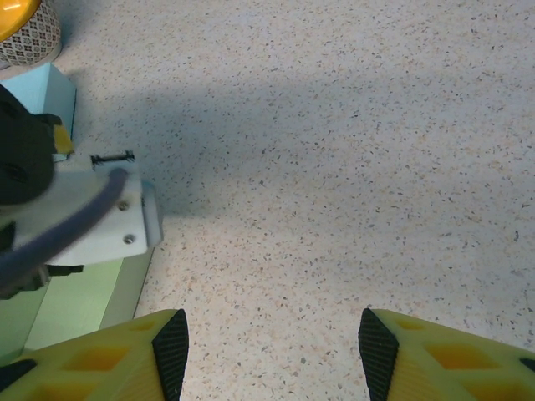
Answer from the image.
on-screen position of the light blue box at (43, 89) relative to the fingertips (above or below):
above
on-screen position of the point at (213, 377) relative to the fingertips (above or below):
below
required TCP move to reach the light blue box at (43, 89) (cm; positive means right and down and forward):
[-25, -3, 30]
